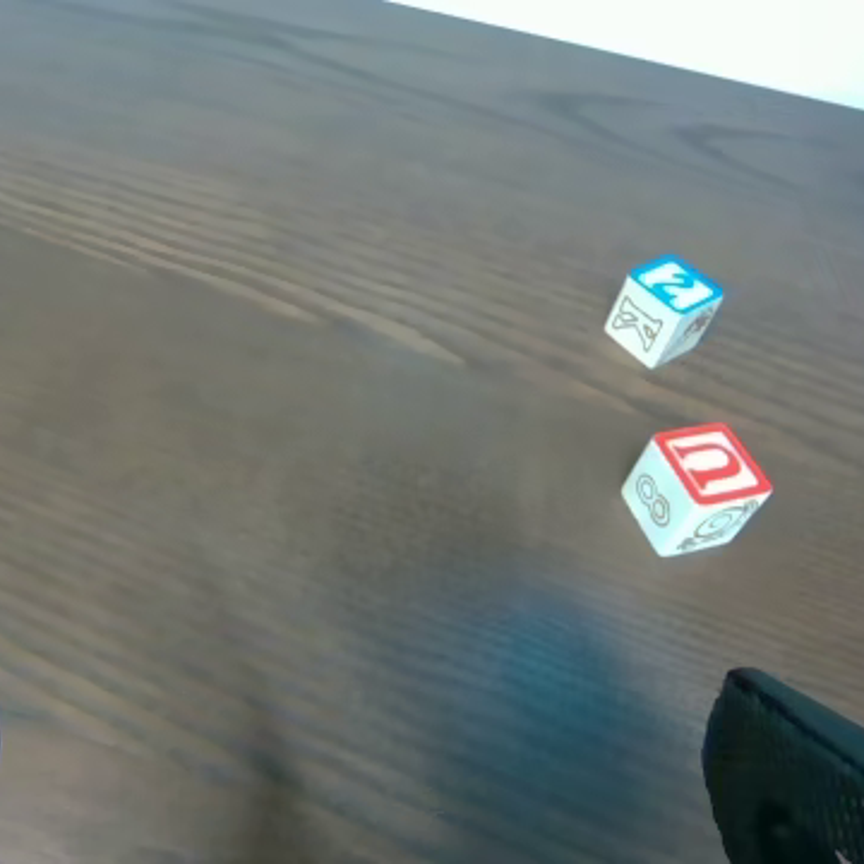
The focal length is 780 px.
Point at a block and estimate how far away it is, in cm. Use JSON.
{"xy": [699, 483], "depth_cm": 24.6}
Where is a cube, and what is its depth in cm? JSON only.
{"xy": [670, 298], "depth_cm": 30.8}
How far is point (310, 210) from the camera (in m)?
0.376
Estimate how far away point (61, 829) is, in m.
0.193
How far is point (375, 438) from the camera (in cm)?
28.5
